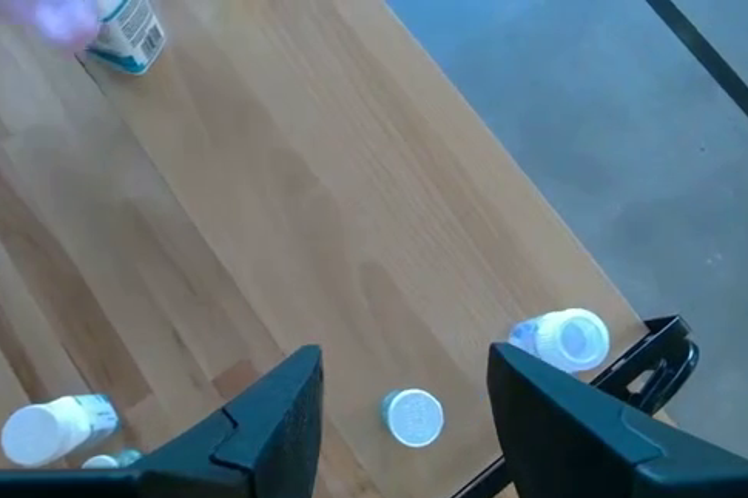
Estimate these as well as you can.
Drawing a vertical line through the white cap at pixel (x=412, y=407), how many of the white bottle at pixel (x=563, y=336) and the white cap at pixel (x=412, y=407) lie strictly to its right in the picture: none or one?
One
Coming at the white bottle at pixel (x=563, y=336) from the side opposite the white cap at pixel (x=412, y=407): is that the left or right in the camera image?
Right
